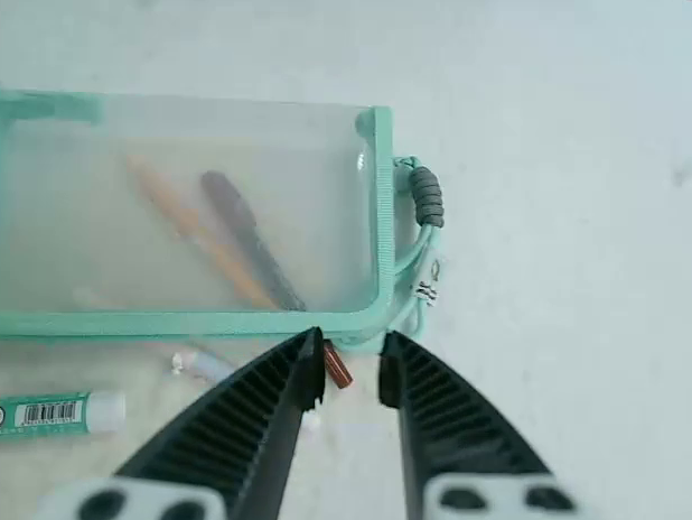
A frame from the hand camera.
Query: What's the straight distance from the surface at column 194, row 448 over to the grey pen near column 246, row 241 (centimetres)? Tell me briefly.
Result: Around 19.9 cm, point to point.
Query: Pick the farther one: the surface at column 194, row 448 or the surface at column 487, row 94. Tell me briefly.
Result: Probably the surface at column 487, row 94.
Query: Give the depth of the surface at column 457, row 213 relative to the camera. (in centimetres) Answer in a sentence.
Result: The camera is 30.3 cm from the surface at column 457, row 213.
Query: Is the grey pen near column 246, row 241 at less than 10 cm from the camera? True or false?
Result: false
